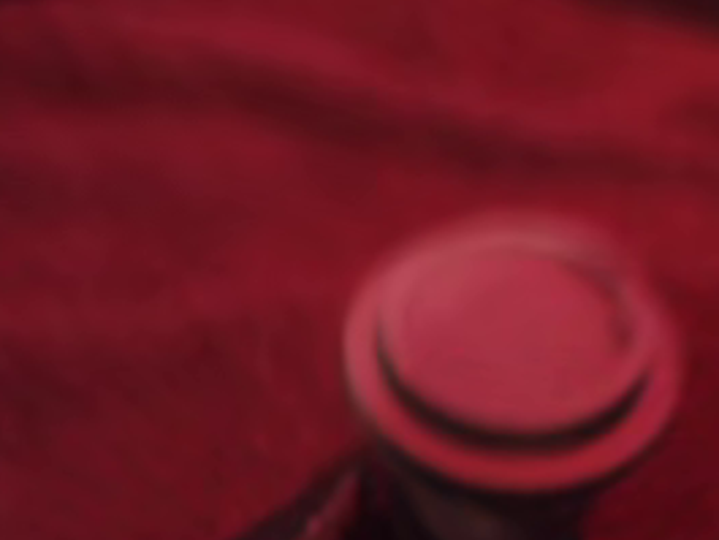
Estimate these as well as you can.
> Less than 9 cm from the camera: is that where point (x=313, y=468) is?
No.
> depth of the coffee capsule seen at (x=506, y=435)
12.1 cm.
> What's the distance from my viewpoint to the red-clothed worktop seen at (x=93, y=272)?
18.5 cm.
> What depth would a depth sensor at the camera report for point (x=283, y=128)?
20.4 cm.
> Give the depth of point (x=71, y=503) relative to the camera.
15.9 cm.
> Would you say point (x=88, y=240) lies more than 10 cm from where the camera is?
Yes.
